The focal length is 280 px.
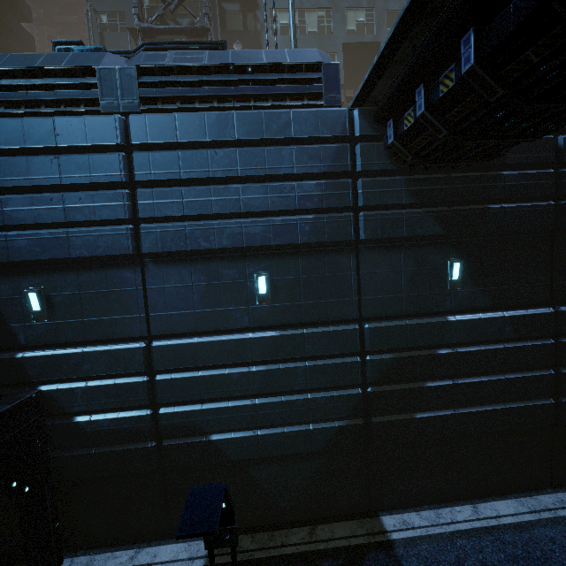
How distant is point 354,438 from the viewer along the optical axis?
827 centimetres

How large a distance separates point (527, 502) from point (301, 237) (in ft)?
35.1

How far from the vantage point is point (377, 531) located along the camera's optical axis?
26.6 ft

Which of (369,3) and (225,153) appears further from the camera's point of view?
(369,3)

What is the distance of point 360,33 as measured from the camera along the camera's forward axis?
21484 millimetres

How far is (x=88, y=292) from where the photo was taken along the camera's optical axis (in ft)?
25.1

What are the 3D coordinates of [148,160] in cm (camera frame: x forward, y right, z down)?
(735, -350, -318)

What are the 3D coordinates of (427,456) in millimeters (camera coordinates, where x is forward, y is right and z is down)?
(8719, 4455, 5354)

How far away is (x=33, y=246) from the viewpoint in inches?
287

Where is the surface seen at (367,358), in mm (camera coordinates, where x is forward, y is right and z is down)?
(8203, 2448, 2192)

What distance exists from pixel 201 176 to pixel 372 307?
6.00 metres

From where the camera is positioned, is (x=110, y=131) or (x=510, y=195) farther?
(x=510, y=195)

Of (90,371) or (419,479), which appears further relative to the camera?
(419,479)

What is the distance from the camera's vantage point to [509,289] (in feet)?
28.1

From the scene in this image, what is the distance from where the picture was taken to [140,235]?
24.6 ft

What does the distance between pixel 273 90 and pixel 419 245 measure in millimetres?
5990

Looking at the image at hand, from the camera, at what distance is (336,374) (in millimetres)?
8109

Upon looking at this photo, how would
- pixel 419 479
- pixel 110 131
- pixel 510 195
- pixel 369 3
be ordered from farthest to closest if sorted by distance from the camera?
1. pixel 369 3
2. pixel 419 479
3. pixel 510 195
4. pixel 110 131

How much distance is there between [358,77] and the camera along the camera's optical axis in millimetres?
25578

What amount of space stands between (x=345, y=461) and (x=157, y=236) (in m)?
8.46

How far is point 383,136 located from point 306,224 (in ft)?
10.6

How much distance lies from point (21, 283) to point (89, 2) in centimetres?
2416

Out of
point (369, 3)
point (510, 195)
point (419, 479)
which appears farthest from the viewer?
point (369, 3)
